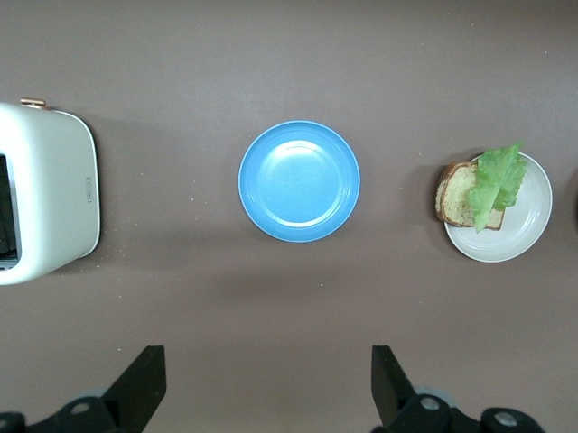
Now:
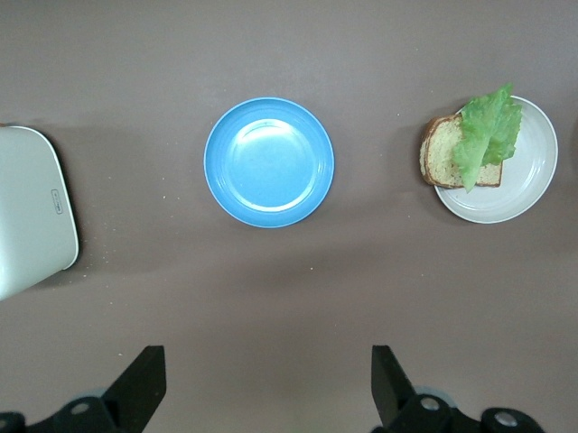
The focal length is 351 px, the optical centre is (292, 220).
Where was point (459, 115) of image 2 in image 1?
[475, 162]
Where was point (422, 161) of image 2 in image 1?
[438, 199]
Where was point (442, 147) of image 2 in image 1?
[457, 189]
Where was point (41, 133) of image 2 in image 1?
[83, 122]
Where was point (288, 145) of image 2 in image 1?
[318, 167]
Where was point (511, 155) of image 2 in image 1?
[513, 204]
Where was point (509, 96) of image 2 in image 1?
[518, 152]
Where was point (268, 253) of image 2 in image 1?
[283, 266]
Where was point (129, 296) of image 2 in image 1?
[140, 291]
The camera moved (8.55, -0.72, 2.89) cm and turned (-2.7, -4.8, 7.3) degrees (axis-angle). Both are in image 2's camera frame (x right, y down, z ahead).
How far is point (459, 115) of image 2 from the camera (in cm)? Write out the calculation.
In image 1: (475, 162)
Lens distortion: small
Corrected for the turn = (475, 162) rotated by (2.7, 4.8, -7.3) degrees = (506, 115)
Parallax in x = 506 - 459 = 47 px
Pixels from centre = 506 - 292 = 214 px
Depth = (focal length * move right - pixels from centre * move ahead) / parallax = (351 * 8.55 - 214 * 2.89) / 47 = (3001.05 - 618.46) / 47 = 2382.59 / 47 = 50.7 cm
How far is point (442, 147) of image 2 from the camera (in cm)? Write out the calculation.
In image 1: (457, 189)
Lens distortion: small
Corrected for the turn = (457, 189) rotated by (2.7, 4.8, -7.3) degrees = (489, 147)
Parallax in x = 489 - 442 = 47 px
Pixels from centre = 489 - 292 = 197 px
Depth = (focal length * move right - pixels from centre * move ahead) / parallax = (351 * 8.55 - 197 * 2.89) / 47 = (3001.05 - 569.33) / 47 = 2431.72 / 47 = 51.7 cm
